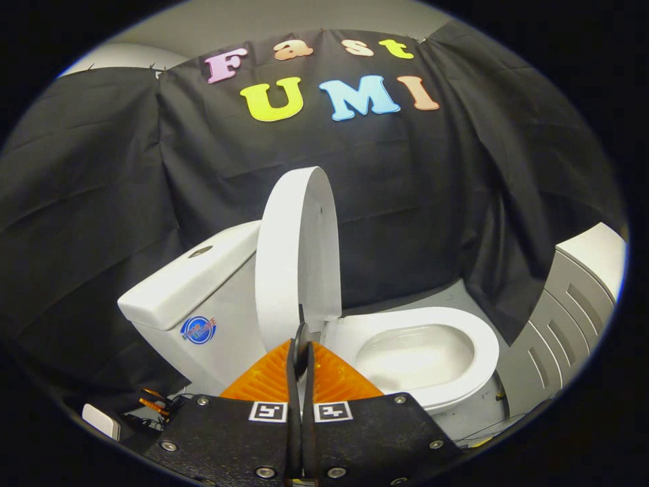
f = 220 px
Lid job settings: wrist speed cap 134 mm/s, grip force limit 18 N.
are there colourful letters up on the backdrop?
yes, there are
Which has the larger depth value, the spot at (448, 323) or the tank at (190, 284)?
the spot at (448, 323)
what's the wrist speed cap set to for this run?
134 mm/s
Find the distance between pixel (335, 131) and the camera. Answer in inches.
38.8 inches
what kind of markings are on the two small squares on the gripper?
black and white fiducial-style patterns
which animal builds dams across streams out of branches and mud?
the beaver
As seen in the photo, which lies farther from the camera: pixel (192, 295) or the bowl at (416, 356)?
the bowl at (416, 356)
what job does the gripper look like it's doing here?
It seems to be opening or closing the toilet lid.
